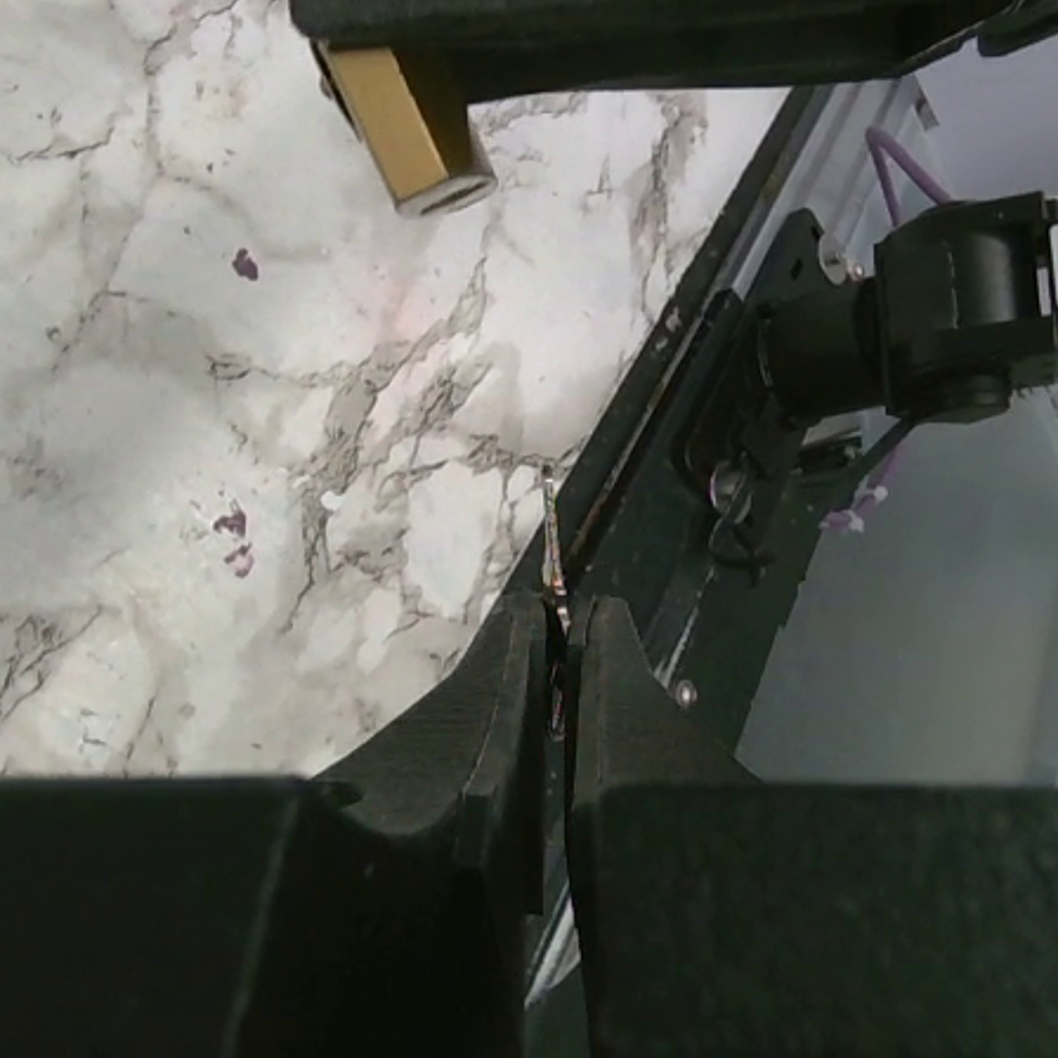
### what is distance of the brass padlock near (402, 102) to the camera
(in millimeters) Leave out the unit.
102

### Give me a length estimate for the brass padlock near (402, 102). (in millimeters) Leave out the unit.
20

